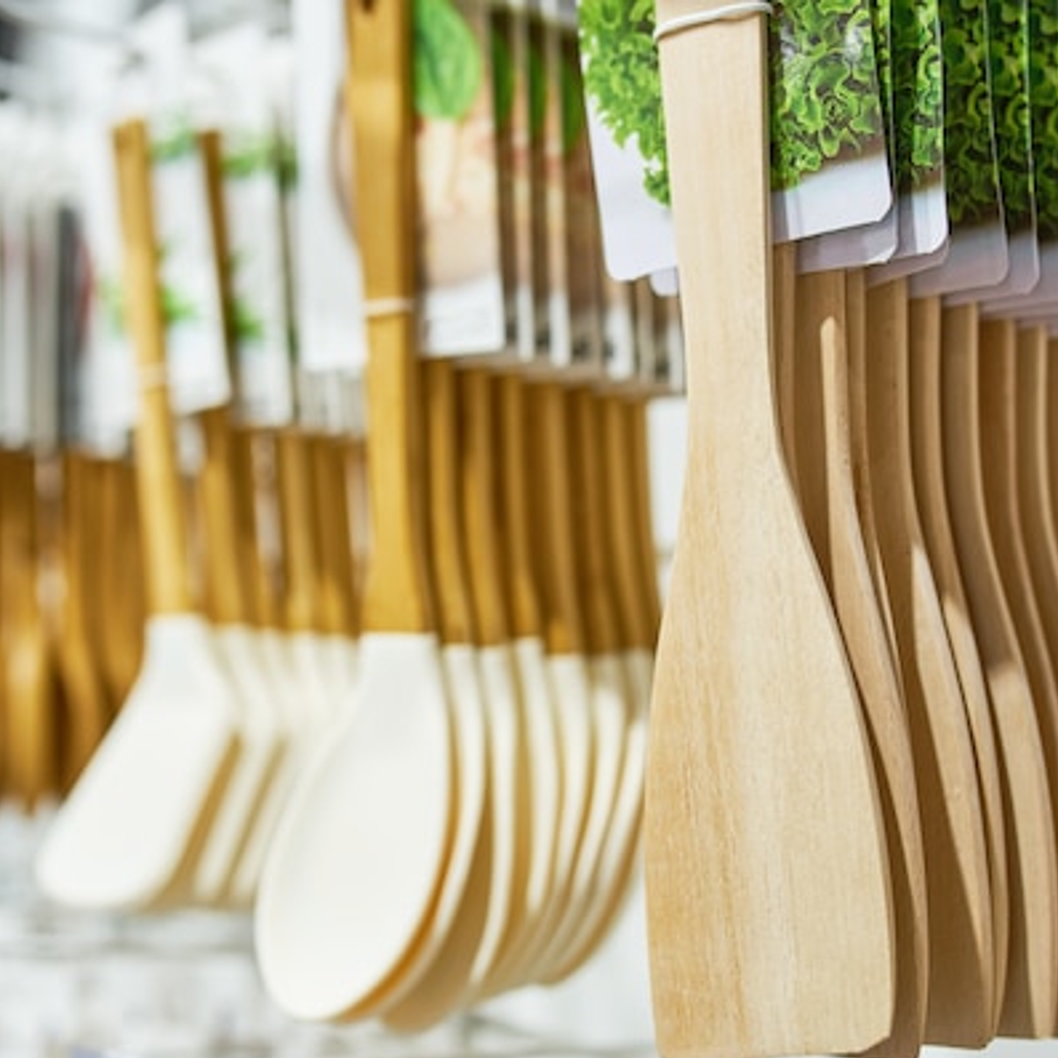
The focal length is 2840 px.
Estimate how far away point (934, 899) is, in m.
0.784
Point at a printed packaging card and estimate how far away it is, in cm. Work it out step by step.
Pixel: (254, 211)
Opposite edges: (238, 30), (270, 425)
Span in pixels = √((270 - 238)² + (425 - 30)²) = 396 px
Actual span ≈ 14.7 cm
Depth = focal length · actual span / span in pixels = 2840 · 14.7 / 396 = 105.4 cm
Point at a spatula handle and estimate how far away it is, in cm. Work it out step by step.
Pixel: (150, 371)
Opposite edges: (129, 121), (171, 611)
Span in pixels = √((171 - 129)² + (611 - 121)²) = 492 px
Actual span ≈ 18.7 cm
Depth = focal length · actual span / span in pixels = 2840 · 18.7 / 492 = 107.9 cm
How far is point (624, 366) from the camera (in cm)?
94.7
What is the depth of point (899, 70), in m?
0.789
